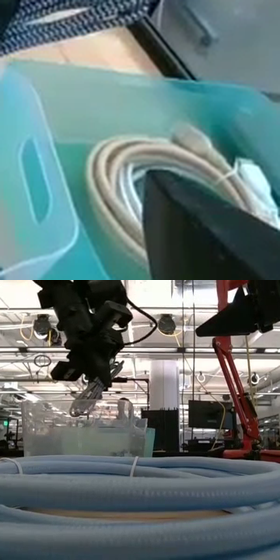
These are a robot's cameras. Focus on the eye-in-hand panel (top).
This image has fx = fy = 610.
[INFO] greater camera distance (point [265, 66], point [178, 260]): Point [265, 66].
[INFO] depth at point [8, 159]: 0.374 metres.
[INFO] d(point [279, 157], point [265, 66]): 2.897 metres.
